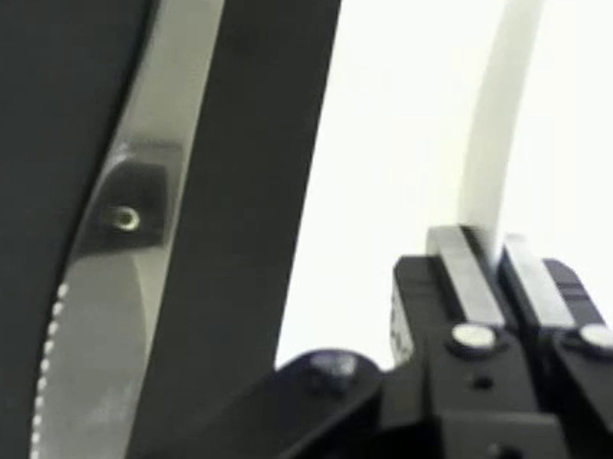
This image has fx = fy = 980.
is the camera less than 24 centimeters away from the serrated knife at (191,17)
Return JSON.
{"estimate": true}
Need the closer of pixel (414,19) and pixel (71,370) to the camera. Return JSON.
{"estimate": "pixel (71,370)"}
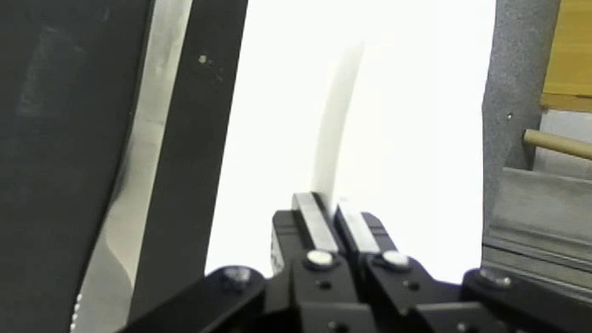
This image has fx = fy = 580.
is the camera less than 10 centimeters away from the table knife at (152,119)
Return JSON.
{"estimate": false}
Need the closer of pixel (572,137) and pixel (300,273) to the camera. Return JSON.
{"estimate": "pixel (300,273)"}
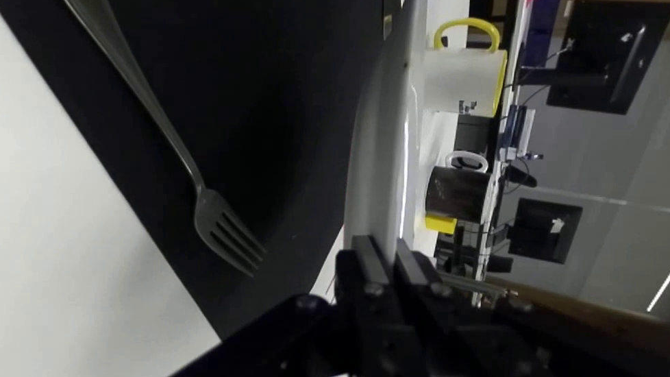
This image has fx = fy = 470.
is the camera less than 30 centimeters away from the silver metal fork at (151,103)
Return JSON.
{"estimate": true}
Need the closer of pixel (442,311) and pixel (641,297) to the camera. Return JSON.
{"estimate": "pixel (442,311)"}
